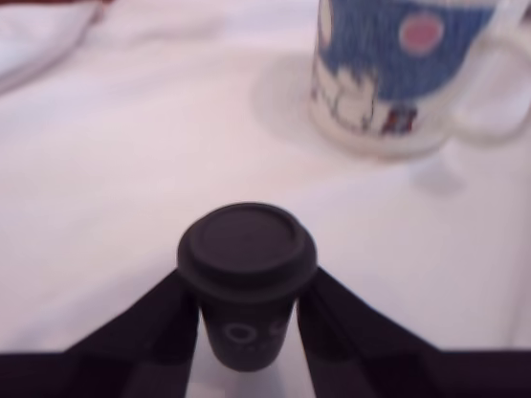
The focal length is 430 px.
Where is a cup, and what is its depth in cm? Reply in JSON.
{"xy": [247, 258], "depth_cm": 9.1}
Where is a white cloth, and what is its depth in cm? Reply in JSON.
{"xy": [64, 187], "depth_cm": 17.6}
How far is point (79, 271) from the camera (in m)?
0.151
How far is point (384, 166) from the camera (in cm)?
19.0
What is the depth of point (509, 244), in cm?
16.4
